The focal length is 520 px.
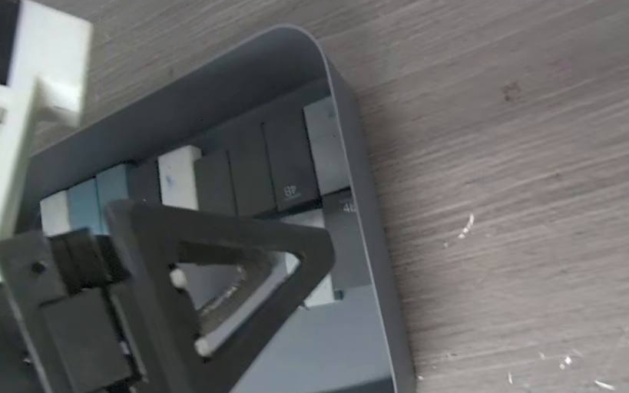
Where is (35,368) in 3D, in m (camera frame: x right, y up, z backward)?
(-0.082, -0.050, -0.173)

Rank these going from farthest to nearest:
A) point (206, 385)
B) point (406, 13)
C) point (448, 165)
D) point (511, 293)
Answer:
point (406, 13) → point (448, 165) → point (511, 293) → point (206, 385)

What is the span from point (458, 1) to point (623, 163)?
4.28 inches

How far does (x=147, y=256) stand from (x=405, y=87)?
15.0cm

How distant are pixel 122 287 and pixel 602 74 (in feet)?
0.659

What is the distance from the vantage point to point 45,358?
0.519ft

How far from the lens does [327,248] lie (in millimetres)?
198

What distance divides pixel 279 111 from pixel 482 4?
11.7 centimetres

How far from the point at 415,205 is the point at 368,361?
77 millimetres

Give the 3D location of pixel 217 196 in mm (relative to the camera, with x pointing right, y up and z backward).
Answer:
(-50, -2, -305)

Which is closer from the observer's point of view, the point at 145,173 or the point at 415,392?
the point at 415,392

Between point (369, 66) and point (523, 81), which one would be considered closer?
point (523, 81)

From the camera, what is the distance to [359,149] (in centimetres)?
25.6

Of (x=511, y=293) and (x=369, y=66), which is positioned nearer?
(x=511, y=293)

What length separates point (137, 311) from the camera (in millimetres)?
168

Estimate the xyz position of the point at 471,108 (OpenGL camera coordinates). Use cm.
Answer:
(7.5, 3.9, -24.3)

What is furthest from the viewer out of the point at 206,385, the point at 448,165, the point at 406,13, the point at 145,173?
the point at 145,173

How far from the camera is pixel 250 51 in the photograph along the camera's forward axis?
267 mm

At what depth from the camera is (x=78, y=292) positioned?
6.62 inches

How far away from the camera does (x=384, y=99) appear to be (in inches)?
10.63

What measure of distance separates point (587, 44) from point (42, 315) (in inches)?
8.77

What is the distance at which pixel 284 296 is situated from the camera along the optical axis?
0.644 ft

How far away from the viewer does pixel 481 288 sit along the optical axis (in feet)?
0.748
